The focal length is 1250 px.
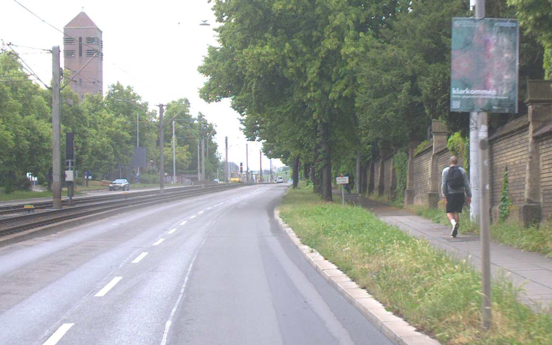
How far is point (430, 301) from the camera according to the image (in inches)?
528

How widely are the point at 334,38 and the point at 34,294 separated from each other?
39984mm

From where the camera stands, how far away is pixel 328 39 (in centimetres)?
5563

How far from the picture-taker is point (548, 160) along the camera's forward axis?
24117mm

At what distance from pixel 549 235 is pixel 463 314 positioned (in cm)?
1077

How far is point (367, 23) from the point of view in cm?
5502

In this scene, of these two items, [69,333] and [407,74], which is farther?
[407,74]

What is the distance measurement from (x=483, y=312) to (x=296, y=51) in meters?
44.4

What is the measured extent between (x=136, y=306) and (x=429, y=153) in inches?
1323

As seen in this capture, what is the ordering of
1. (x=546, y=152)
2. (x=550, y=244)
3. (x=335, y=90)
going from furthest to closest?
1. (x=335, y=90)
2. (x=546, y=152)
3. (x=550, y=244)

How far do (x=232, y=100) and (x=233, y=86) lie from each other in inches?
194

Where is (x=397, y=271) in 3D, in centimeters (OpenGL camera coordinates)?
(174, -141, -1790)

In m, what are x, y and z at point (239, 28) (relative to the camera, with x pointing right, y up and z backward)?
(-1.76, 6.87, -60.05)

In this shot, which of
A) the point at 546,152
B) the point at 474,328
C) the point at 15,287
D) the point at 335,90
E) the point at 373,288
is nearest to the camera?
the point at 474,328

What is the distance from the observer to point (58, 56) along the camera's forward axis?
57.3m

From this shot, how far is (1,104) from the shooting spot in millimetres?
79094

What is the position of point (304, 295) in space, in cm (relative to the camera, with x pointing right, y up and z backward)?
(38, -166, -1691)

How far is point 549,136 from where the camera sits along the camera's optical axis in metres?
24.1

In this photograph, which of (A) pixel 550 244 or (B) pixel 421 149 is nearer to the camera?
(A) pixel 550 244

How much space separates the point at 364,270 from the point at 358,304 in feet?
11.5

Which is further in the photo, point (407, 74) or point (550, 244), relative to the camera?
point (407, 74)

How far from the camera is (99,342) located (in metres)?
12.1

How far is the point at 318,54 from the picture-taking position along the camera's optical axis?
56.1 m
